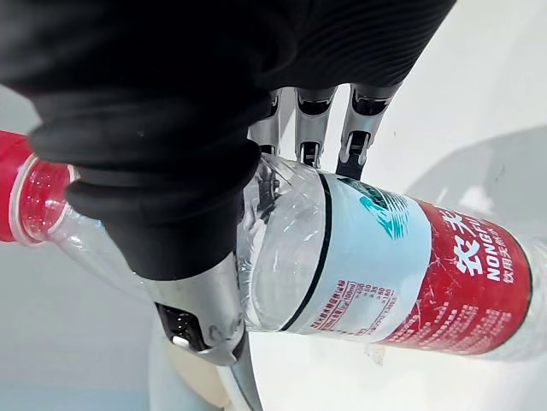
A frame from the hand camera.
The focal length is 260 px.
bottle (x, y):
[367, 266]
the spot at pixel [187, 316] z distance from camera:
7 centimetres.
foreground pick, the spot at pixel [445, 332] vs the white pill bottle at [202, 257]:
White pill bottle not visible.
